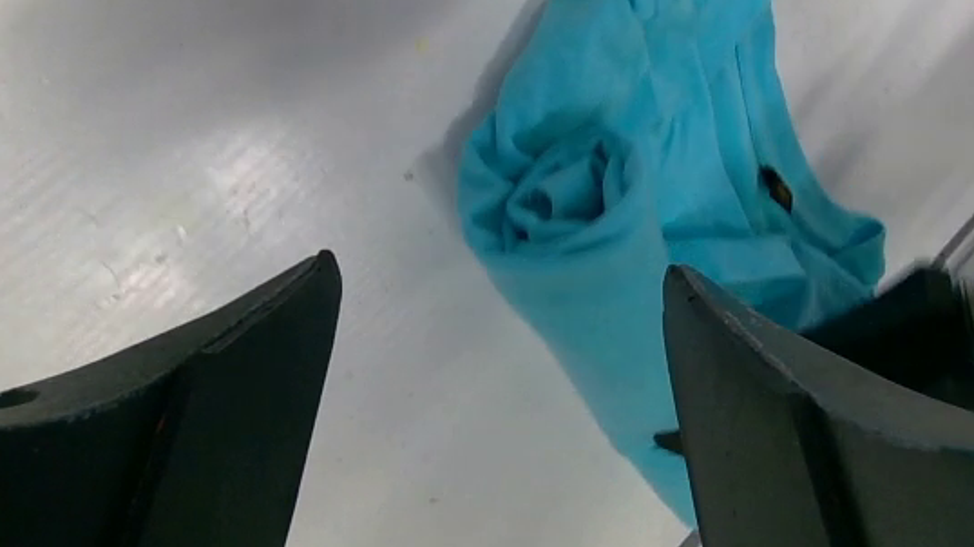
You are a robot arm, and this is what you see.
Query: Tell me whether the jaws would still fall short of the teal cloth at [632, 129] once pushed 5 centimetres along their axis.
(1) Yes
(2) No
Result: (1) Yes
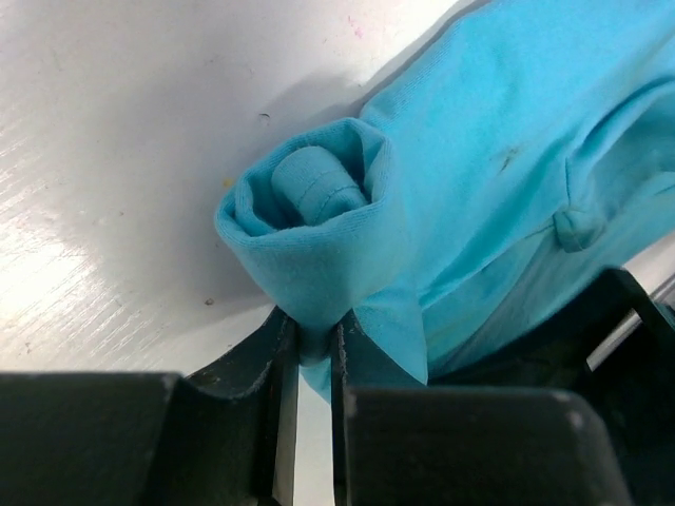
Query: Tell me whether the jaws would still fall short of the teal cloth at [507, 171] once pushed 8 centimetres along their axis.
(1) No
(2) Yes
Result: (1) No
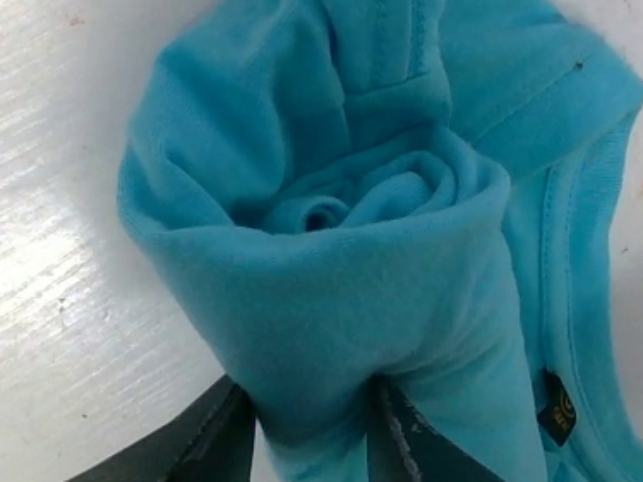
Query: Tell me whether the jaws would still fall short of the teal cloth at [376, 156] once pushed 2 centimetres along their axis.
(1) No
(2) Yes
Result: (2) Yes
